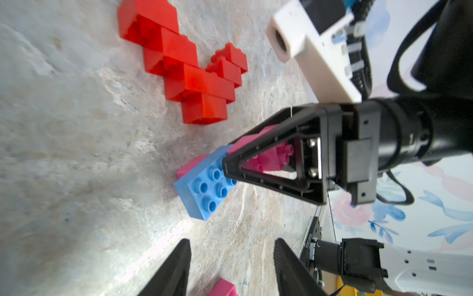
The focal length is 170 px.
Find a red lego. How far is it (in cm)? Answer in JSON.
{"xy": [230, 52], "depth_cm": 17.6}
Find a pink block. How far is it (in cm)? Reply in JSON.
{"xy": [227, 286], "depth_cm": 17.6}
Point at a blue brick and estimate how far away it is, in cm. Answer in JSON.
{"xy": [202, 187], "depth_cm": 12.4}
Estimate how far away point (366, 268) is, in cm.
31.9
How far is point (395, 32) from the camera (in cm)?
43.7
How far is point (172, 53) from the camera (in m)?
0.120
